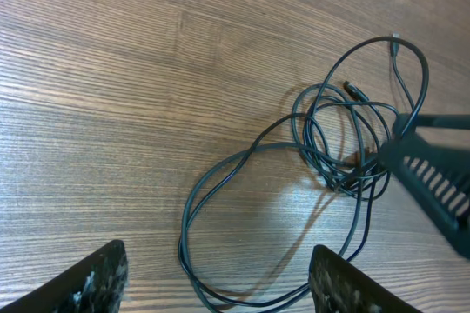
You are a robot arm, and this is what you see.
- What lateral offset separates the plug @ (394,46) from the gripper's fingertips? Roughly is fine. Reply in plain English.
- The side-to-side move that centers the gripper on the plug @ (394,46) is 22 centimeters right.
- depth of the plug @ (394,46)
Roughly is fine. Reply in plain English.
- Looking through the camera, the plug @ (394,46) is about 35 centimeters away.
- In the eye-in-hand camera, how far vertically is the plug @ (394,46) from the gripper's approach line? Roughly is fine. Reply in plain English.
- In the wrist camera image, the vertical offset of the plug @ (394,46) from the gripper's pointing line is 4 centimeters up.
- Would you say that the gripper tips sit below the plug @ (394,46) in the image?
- Yes.
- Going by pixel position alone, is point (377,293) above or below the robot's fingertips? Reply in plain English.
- Point (377,293) appears below the robot's fingertips in the photo.
